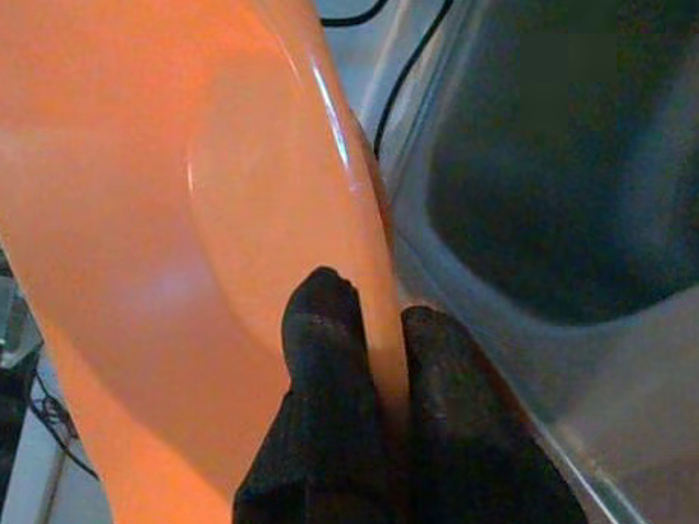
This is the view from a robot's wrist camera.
[request] Which lies at a shorter distance from the camera: the spot at pixel column 87, row 242 or the spot at pixel column 452, row 175?
[reply] the spot at pixel column 87, row 242
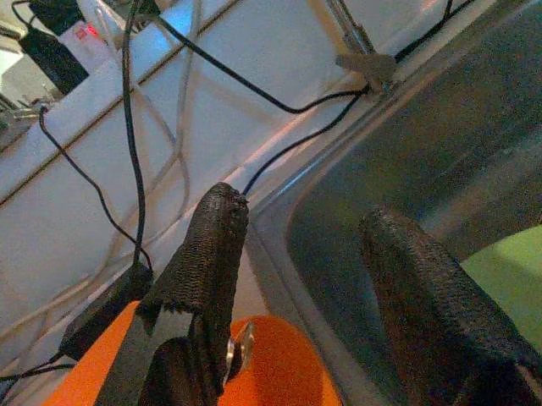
[request] Which lies at a shorter distance from the camera: the spot at pixel column 247, row 371 or the spot at pixel column 73, row 321?
[reply] the spot at pixel column 247, row 371
